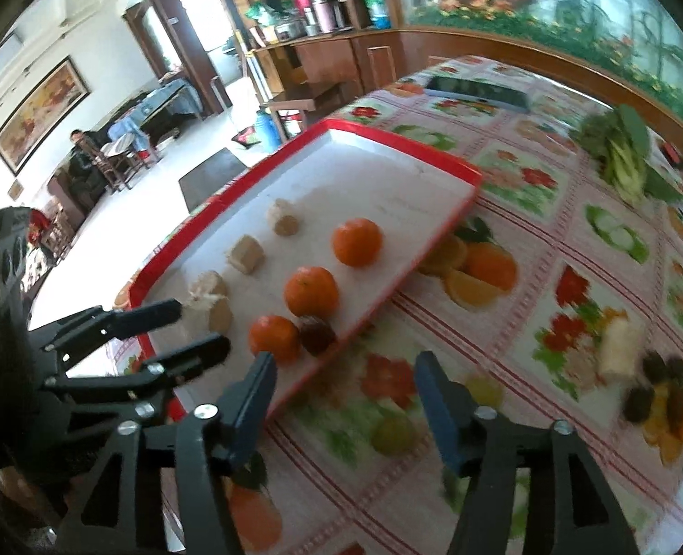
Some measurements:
Q: Would you say point 427,86 is behind point 398,324, depth-wise, from the camera's view? (yes/no)
A: yes
Q: Would you say point 365,369 is behind point 442,161, depth-wise, from the camera's view? (yes/no)
A: no
Q: Would you say point 423,60 is behind point 208,326, depth-wise, from the camera's view? (yes/no)
A: yes
Q: Please determine how far apart point 350,271 and point 398,324 are. Give it in cm.
A: around 5.3 centimetres
